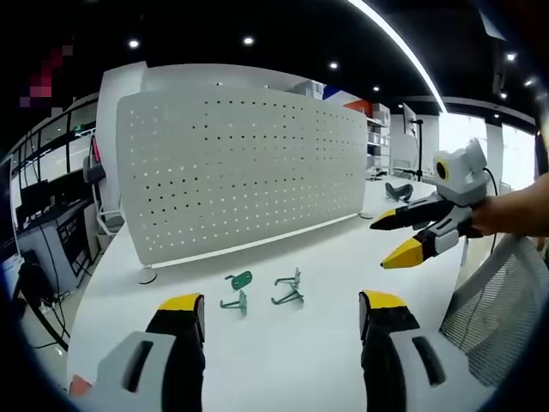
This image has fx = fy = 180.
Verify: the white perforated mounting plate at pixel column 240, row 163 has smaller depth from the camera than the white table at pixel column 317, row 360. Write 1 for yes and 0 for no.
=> 0
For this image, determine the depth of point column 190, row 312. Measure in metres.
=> Approx. 0.078 metres.
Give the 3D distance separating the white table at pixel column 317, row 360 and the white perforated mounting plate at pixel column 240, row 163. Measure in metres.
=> Approx. 0.371 metres.
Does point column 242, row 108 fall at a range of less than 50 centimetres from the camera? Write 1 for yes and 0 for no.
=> 1
